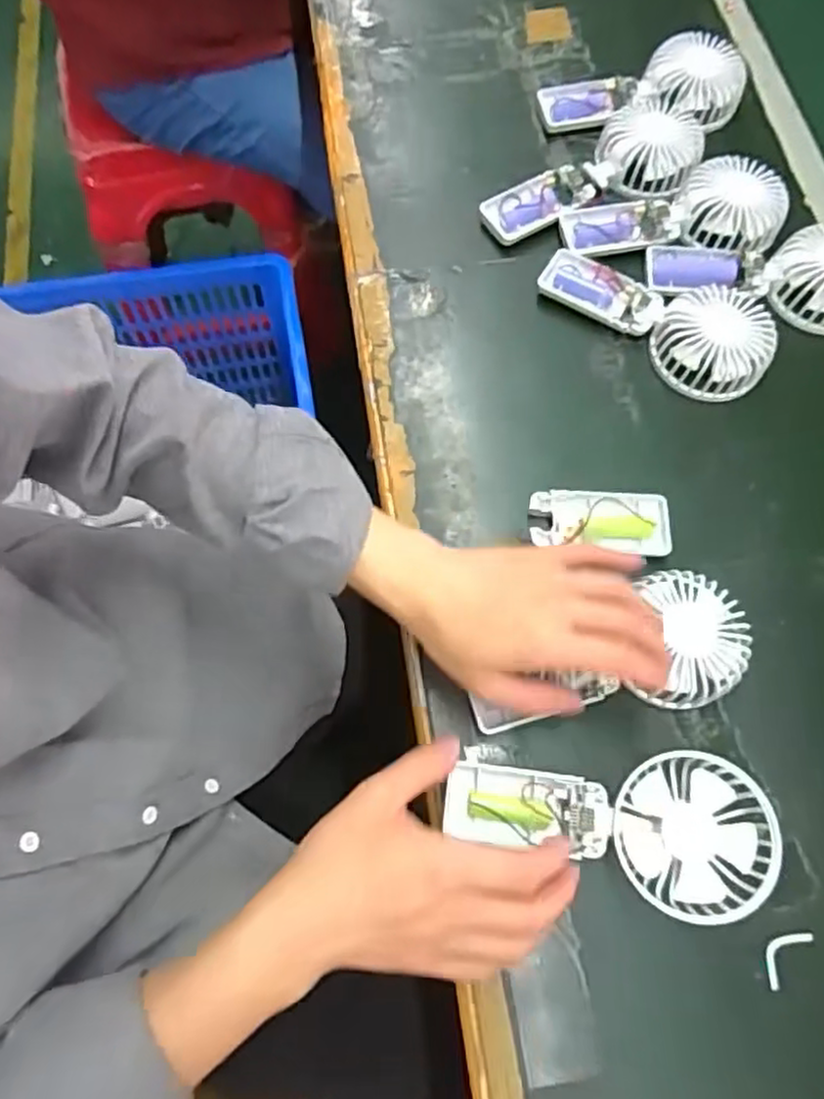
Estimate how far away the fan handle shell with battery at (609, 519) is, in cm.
47.6
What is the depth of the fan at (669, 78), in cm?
60.0
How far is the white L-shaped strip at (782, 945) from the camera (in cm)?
39.3
